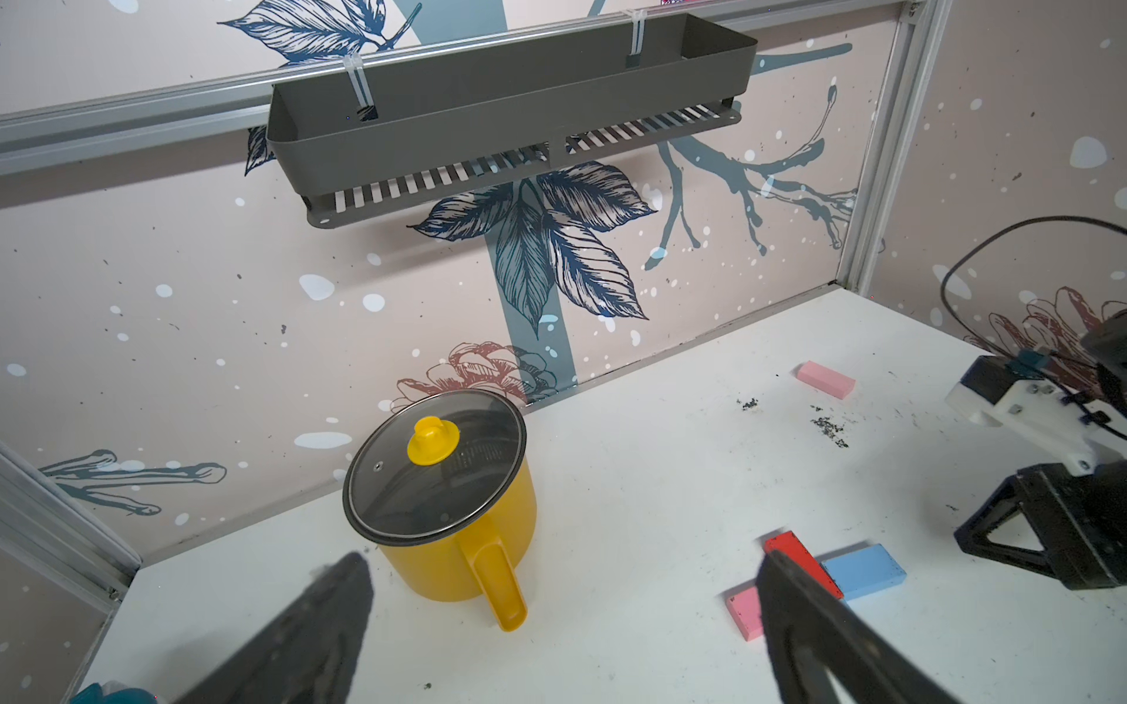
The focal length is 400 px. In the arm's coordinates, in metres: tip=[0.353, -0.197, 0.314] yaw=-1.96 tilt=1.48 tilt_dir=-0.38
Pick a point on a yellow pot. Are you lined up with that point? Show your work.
Yellow pot: at (440, 500)
Where the gripper would land if lowered straight down: below the picture
Gap right in the picture ≈ -0.126 m
Gap up in the picture ≈ 0.163 m
Picture right, in the arm's axes = (cos(yaw), sin(yaw)) = (cos(-1.96), sin(-1.96)) = (-0.379, -0.925)
Picture up, in the arm's axes = (-sin(yaw), cos(yaw)) = (0.925, -0.379)
Move = gap right × picture right + gap up × picture up = -0.126 × (-0.379, -0.925) + 0.163 × (0.925, -0.379) = (0.199, 0.055) m
Target = tip + move = (0.353, -0.197) + (0.199, 0.055) = (0.552, -0.142) m
Distance to move = √(0.199² + 0.055²) = 0.206 m
Lined up (within 0.02 m)? 0.206 ≥ 0.02, so no
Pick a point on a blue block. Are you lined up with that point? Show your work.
Blue block: at (866, 570)
Where the gripper would land if lowered straight down: below the picture
Gap right in the picture ≈ 0.230 m
Gap up in the picture ≈ 0.140 m
Picture right, in the arm's axes = (cos(yaw), sin(yaw)) = (cos(-1.96), sin(-1.96)) = (-0.379, -0.925)
Picture up, in the arm's axes = (-sin(yaw), cos(yaw)) = (0.925, -0.379)
Move = gap right × picture right + gap up × picture up = 0.230 × (-0.379, -0.925) + 0.140 × (0.925, -0.379) = (0.042, -0.266) m
Target = tip + move = (0.353, -0.197) + (0.042, -0.266) = (0.395, -0.463) m
Distance to move = √(0.042² + (-0.266)²) = 0.269 m
Lined up (within 0.02 m)? 0.269 ≥ 0.02, so no
